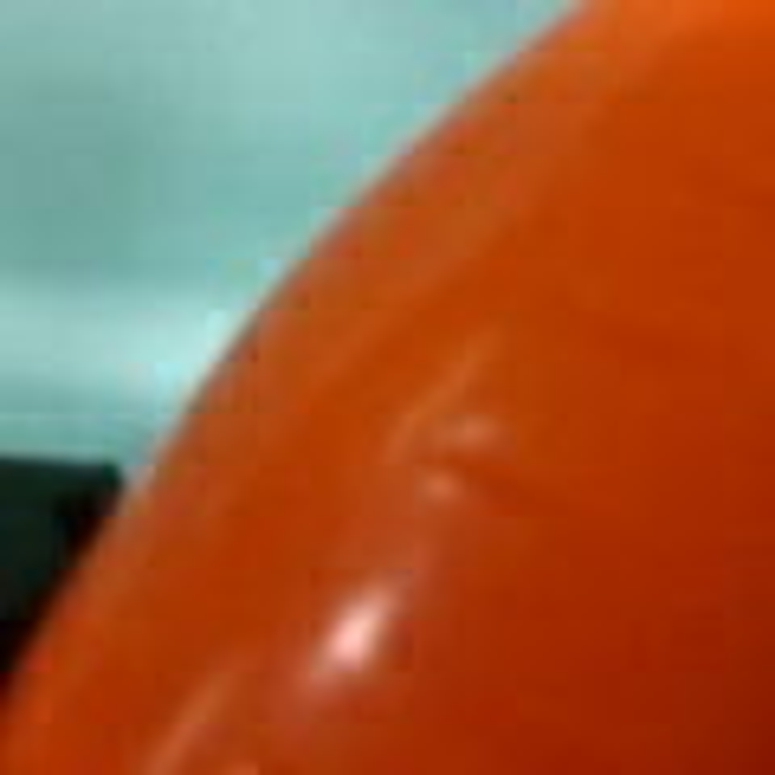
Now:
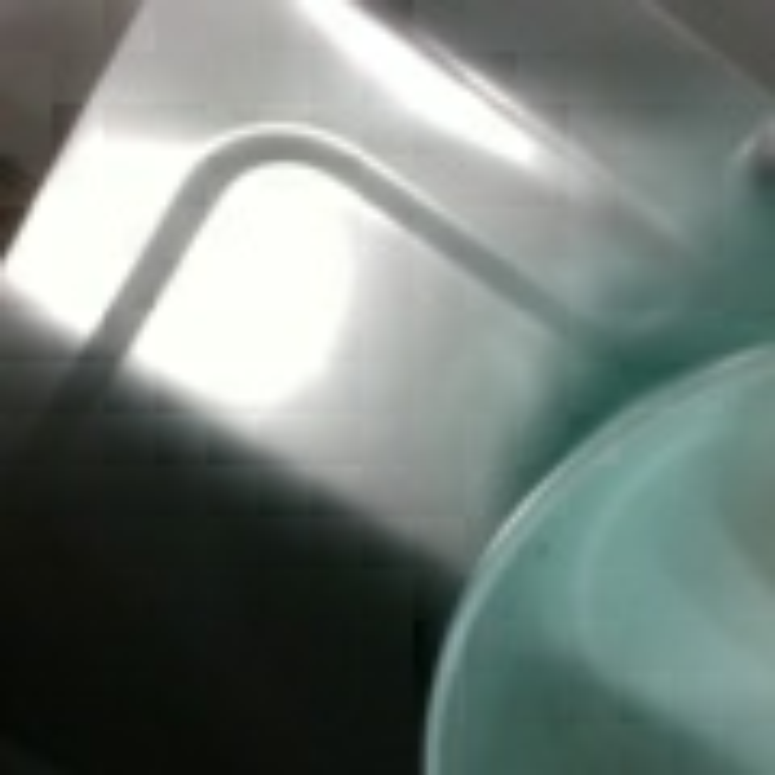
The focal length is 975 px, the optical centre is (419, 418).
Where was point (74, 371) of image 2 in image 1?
out of view
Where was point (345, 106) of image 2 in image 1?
out of view
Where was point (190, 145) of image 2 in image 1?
out of view
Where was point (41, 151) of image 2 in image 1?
out of view
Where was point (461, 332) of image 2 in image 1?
out of view
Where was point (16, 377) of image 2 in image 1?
out of view
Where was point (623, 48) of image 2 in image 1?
out of view
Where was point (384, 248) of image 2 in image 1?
out of view
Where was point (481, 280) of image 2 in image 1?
out of view
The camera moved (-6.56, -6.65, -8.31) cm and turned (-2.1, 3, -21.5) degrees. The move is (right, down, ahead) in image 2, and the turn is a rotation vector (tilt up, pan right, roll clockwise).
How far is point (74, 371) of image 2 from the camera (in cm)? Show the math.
In image 1: out of view, so can't triangulate
Depth ≈ 17.8 cm
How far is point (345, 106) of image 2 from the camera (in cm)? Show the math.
In image 1: out of view, so can't triangulate
Depth ≈ 16.2 cm
